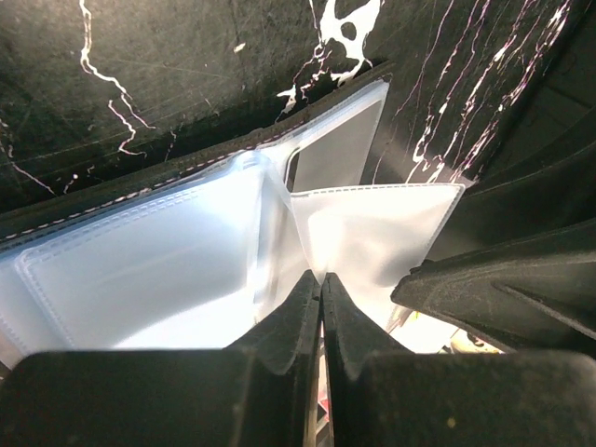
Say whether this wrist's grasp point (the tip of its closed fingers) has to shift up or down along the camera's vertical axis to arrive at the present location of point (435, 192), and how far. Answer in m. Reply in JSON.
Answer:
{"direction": "up", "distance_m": 0.030}

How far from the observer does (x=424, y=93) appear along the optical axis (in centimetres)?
19.8

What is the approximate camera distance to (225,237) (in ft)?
0.434

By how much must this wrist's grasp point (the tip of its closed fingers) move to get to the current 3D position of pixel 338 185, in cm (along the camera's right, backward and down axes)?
(1.1, -3.7, -3.7)

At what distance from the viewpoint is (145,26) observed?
0.081m

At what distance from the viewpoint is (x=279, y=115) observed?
129 mm

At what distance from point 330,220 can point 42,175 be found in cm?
7.5

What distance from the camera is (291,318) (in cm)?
9.5

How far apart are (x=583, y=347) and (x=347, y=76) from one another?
13.4cm

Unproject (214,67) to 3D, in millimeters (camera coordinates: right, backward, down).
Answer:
(-20, -99, -38)

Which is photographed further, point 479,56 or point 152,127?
point 479,56

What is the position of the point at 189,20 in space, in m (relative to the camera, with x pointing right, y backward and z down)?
(-0.023, -0.087, -0.043)

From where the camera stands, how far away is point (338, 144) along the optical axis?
0.161 metres

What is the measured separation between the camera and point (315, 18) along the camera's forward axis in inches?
4.40

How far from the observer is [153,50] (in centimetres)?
8.5

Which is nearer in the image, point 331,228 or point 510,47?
point 331,228

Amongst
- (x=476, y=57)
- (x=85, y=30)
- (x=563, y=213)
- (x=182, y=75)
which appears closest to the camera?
(x=85, y=30)

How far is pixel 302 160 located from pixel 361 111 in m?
0.036

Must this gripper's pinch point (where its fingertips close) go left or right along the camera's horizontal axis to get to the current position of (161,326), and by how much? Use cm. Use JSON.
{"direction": "left", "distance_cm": 5.4}

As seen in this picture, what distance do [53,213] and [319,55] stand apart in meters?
0.084

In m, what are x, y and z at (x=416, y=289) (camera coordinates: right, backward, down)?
(0.043, -0.142, 0.024)

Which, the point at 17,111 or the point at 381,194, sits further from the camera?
the point at 381,194

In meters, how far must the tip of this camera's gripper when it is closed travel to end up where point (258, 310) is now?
0.039

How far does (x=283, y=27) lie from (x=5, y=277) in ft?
0.288

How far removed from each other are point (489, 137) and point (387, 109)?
0.788 feet

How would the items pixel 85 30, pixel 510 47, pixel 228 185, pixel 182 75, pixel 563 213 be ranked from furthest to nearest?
pixel 510 47
pixel 563 213
pixel 228 185
pixel 182 75
pixel 85 30

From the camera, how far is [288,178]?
0.145 metres
